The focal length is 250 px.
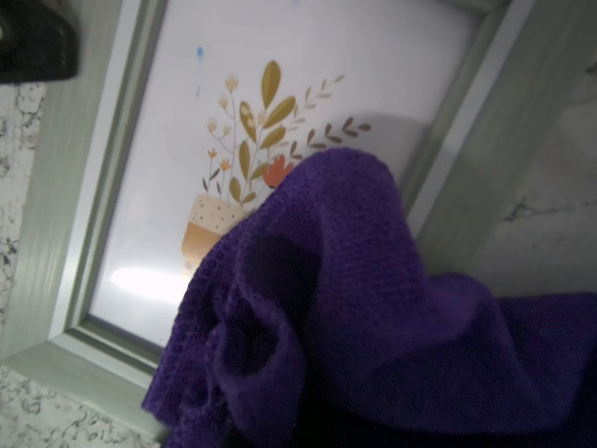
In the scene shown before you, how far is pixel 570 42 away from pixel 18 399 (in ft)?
0.838

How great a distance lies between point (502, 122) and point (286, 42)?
7.0 cm

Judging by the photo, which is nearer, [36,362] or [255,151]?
[255,151]

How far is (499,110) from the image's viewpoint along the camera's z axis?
79 mm

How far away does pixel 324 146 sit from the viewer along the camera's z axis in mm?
85

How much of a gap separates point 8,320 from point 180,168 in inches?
4.29

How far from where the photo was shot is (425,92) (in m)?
0.080

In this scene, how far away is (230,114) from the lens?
8.4 centimetres

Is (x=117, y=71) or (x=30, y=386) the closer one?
(x=117, y=71)

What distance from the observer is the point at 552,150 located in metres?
0.082

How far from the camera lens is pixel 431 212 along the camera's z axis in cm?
8.6

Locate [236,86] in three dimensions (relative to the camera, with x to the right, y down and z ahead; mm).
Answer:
(-21, -43, 83)

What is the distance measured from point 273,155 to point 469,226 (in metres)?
0.069

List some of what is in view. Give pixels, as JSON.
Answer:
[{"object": "cloth", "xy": [355, 301]}]

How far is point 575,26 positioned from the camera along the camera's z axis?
74 millimetres

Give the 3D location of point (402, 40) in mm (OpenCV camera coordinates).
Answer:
(31, -51, 77)

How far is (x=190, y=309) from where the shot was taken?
3.62 inches
